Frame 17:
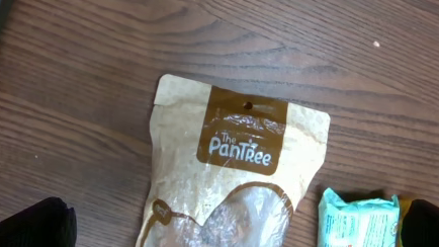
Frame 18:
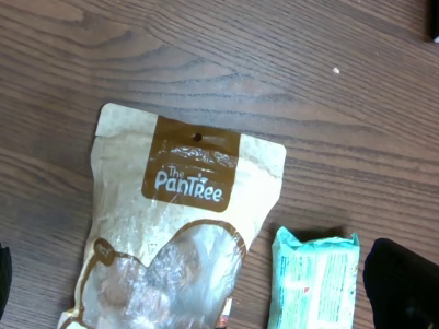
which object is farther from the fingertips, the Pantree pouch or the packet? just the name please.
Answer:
The packet
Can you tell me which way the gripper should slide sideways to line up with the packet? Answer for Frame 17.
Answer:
Right
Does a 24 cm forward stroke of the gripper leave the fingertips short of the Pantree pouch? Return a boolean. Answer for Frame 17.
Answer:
False
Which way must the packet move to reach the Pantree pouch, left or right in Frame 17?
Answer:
Left
